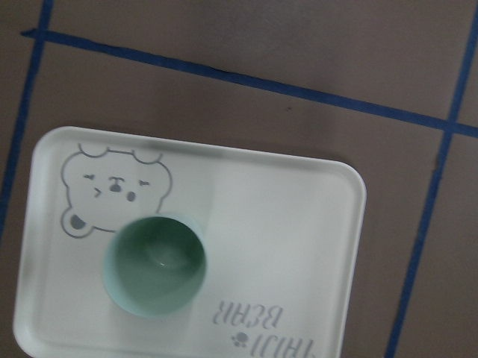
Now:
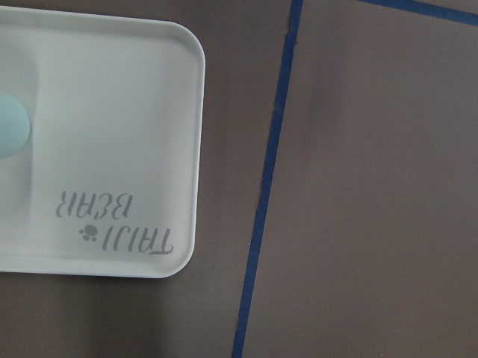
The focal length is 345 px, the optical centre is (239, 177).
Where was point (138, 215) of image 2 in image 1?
[286, 326]
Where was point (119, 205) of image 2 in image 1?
[270, 316]
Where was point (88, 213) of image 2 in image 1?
[241, 322]
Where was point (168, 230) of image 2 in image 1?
[311, 341]
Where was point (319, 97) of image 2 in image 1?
[458, 227]
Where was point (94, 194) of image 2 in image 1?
[249, 305]
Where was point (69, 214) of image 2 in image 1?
[225, 321]
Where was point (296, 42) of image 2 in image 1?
[441, 178]
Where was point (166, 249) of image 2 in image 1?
out of view
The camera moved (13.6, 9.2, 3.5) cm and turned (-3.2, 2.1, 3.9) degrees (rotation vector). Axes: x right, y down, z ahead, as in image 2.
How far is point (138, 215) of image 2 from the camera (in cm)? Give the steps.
Match in image 1: (286, 326)
Lens distortion: small
Corrected for the turn = (286, 326) rotated by (3.2, -2.1, -3.9) degrees = (281, 300)
Shift in x = 281 - 138 = 143 px
Pixels from centre = 281 - 239 = 42 px
Depth = (focal length * move right - pixels from centre * move ahead) / shift = (345 * 13.6 - 42 * 3.5) / 143 = (4692 - 147) / 143 = 4545 / 143 = 31.8 cm
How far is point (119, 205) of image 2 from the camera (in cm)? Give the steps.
Match in image 1: (270, 316)
Lens distortion: small
Corrected for the turn = (270, 316) rotated by (3.2, -2.1, -3.9) degrees = (265, 292)
Shift in x = 265 - 119 = 146 px
Pixels from centre = 265 - 239 = 26 px
Depth = (focal length * move right - pixels from centre * move ahead) / shift = (345 * 13.6 - 26 * 3.5) / 146 = (4692 - 91) / 146 = 4601 / 146 = 31.5 cm
